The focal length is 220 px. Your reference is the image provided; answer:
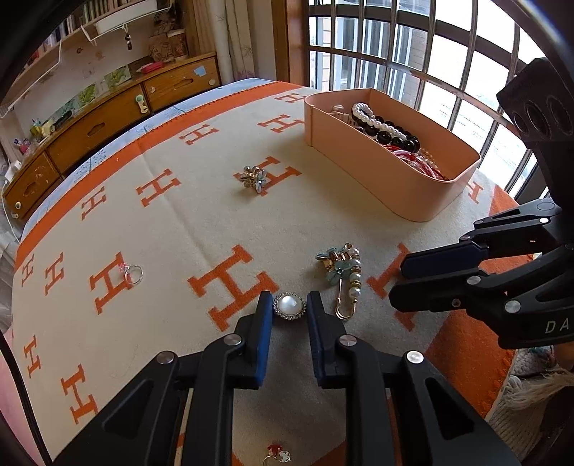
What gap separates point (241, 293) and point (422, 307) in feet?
0.351

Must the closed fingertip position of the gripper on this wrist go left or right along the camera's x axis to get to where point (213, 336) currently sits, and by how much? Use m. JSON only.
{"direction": "left", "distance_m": 0.043}

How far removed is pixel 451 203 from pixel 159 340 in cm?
27.5

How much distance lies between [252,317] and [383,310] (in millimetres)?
81

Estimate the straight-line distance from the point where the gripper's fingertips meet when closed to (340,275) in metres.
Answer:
0.037

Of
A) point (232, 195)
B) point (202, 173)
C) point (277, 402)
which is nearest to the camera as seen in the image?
point (277, 402)

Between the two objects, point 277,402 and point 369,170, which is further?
point 369,170

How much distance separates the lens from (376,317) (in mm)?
122

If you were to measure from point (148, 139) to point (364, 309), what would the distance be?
1.220ft

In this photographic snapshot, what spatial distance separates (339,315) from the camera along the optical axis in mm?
123

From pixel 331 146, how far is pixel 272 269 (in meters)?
0.133

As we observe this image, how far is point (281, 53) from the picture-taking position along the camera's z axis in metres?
0.620

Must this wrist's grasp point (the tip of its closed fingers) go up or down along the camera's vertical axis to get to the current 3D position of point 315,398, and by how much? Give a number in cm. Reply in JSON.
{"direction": "down", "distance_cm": 4.9}

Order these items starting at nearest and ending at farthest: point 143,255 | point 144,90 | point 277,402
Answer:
point 277,402 → point 143,255 → point 144,90

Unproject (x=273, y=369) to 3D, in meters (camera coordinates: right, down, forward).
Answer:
(-0.007, 0.070, 0.108)

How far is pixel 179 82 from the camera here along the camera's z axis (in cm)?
66.3

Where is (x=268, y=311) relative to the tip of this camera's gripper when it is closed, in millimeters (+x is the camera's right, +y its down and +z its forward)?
(-8, -2, -28)

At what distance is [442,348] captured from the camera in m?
0.104

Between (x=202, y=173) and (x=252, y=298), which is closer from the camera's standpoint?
(x=252, y=298)

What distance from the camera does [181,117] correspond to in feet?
1.015

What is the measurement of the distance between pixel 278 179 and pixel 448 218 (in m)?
0.165

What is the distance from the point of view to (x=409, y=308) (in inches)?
4.07

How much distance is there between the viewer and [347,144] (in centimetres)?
17.5

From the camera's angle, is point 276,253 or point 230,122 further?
point 230,122

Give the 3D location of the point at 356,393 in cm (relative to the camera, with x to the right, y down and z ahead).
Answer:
(2.2, 4.6, 5.3)

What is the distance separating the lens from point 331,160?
207mm

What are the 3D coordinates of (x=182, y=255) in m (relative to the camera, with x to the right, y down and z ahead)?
(-0.078, 0.009, 0.152)
